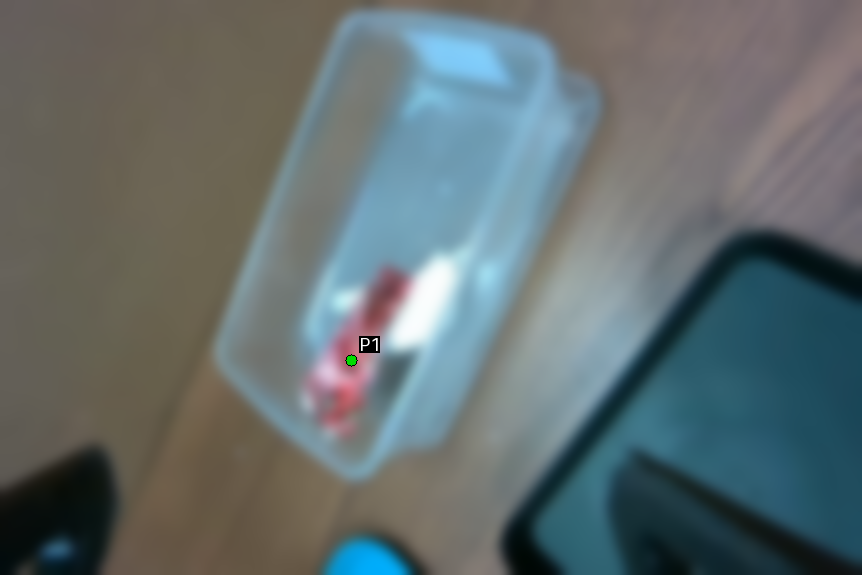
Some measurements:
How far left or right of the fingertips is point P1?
left 0.008 meters
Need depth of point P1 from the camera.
~0.411 meters
